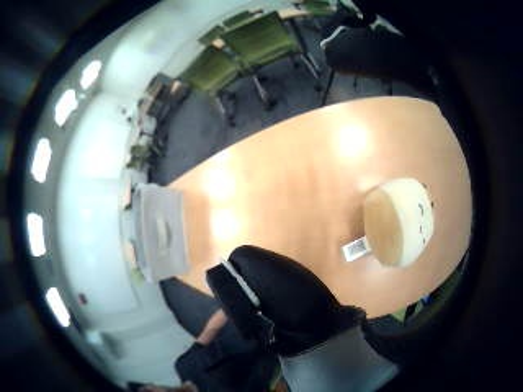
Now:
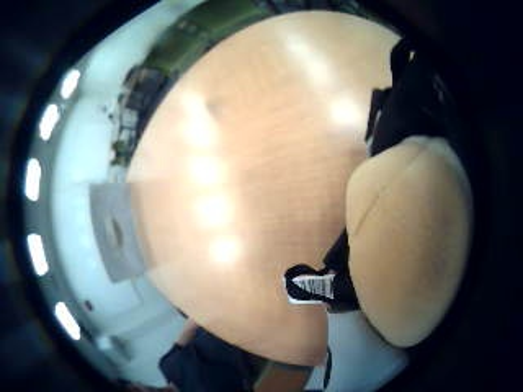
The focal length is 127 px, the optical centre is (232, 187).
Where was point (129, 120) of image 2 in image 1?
[148, 126]
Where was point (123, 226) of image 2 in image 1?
[173, 228]
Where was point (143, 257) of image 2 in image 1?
[186, 258]
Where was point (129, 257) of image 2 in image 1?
[175, 257]
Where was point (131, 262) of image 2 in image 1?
[176, 262]
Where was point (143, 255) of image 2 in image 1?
[187, 256]
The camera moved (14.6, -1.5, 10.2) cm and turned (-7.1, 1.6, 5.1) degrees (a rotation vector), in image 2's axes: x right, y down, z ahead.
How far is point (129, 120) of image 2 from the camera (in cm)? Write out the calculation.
In image 1: (148, 126)
Lens distortion: too large to triangulate
Estimated depth ≈ 237.5 cm
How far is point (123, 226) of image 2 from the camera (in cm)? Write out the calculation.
In image 1: (173, 228)
Lens distortion: too large to triangulate
Estimated depth ≈ 31.6 cm
